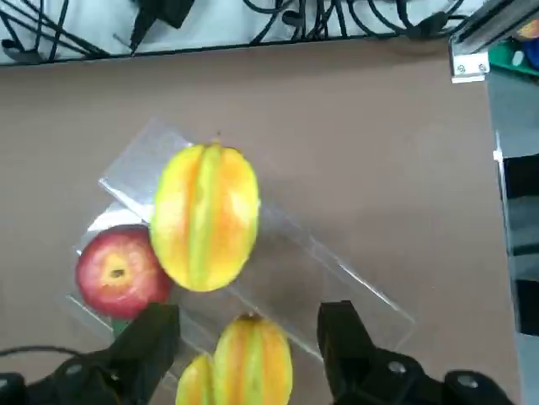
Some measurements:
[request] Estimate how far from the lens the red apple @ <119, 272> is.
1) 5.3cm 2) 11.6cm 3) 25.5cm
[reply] 3
